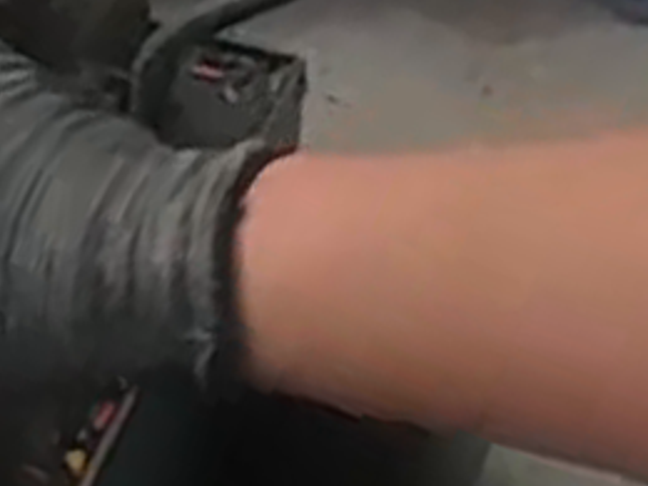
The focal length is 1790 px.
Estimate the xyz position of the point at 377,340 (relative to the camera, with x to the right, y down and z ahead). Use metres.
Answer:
(0.012, 0.022, 0.419)

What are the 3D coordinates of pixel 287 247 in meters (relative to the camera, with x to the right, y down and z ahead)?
(-0.008, 0.001, 0.419)

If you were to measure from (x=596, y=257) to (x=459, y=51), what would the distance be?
2.837ft

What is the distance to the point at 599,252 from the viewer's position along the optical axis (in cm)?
41.4

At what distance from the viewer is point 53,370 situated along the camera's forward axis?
0.42 metres

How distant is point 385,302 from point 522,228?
0.04m

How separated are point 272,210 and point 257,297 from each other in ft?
0.07

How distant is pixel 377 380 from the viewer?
423 mm

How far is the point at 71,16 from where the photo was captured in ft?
2.31

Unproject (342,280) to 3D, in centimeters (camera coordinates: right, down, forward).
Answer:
(0.4, 0.8, 41.8)

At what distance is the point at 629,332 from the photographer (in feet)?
1.35

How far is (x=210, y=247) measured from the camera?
418mm

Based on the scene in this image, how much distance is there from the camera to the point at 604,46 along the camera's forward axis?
4.189 ft

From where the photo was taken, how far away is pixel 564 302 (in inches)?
16.32

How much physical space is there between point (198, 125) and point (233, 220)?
1.377 ft

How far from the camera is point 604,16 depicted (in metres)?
1.28
